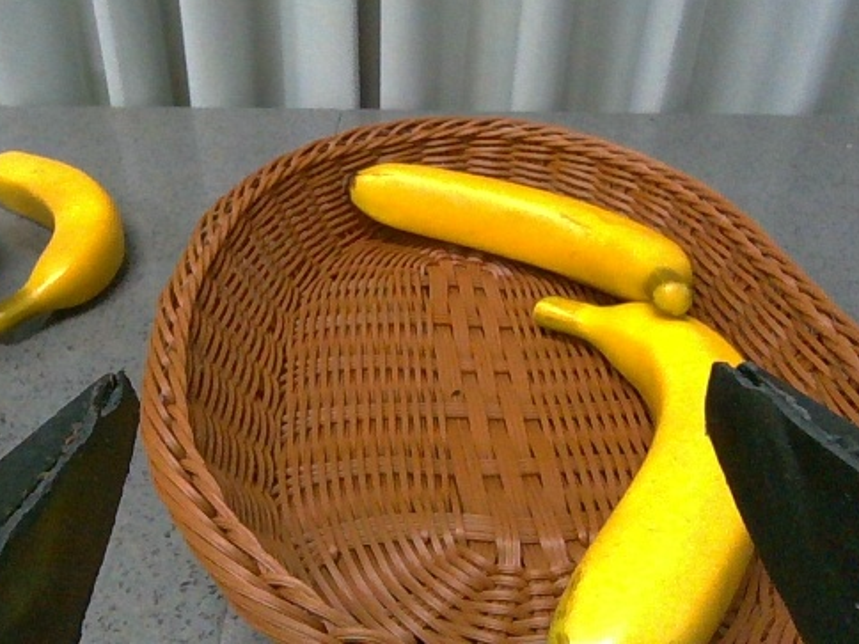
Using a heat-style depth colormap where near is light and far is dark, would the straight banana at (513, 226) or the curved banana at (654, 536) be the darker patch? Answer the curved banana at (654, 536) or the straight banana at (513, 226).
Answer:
the straight banana
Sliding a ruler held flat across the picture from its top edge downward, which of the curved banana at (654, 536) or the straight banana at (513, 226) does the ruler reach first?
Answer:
the straight banana
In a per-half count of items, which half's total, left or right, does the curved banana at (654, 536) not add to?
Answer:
left
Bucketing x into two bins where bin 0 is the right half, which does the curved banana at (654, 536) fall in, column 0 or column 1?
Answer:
column 0
